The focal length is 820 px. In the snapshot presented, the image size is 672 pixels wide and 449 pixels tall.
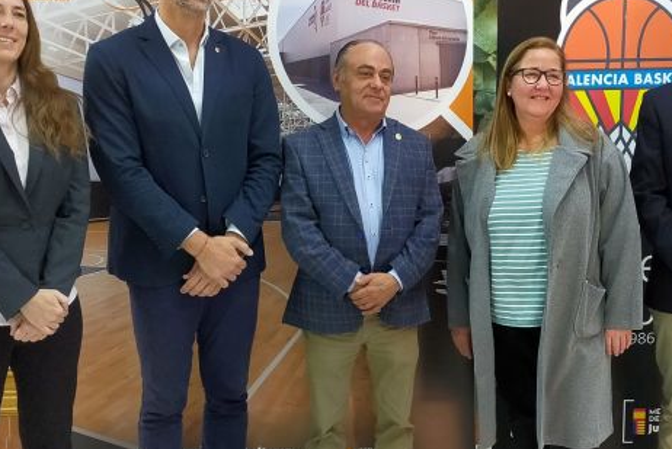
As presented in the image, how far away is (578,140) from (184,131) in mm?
1182

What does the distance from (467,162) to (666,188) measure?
25.9 inches

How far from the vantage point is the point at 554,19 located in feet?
9.73

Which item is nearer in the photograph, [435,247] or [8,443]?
[435,247]

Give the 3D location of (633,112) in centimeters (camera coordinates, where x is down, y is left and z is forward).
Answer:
(-41, -110, 299)

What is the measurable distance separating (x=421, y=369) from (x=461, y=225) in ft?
2.22

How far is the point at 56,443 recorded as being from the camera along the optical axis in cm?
236

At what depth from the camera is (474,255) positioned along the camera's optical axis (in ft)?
8.30

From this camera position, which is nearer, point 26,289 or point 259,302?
point 26,289

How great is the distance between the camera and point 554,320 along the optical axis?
239 cm

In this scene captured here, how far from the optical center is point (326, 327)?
103 inches

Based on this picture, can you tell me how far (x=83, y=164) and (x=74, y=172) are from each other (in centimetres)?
4

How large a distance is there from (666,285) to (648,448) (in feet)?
2.72

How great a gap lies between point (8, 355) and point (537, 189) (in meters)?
1.56

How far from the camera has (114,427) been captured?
304 cm

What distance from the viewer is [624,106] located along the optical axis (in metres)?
2.98

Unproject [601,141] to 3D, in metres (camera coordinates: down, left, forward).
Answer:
(-0.25, -0.81, 2.47)

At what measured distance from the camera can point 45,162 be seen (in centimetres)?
224

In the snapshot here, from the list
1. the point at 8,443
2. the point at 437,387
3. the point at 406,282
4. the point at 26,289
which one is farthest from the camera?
the point at 8,443

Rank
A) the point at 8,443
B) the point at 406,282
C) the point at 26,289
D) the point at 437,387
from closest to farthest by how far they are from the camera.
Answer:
the point at 26,289
the point at 406,282
the point at 437,387
the point at 8,443

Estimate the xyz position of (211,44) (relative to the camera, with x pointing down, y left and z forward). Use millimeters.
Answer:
(-556, 381, 2603)

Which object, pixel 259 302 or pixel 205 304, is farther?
pixel 259 302

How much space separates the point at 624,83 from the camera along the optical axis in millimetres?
2969
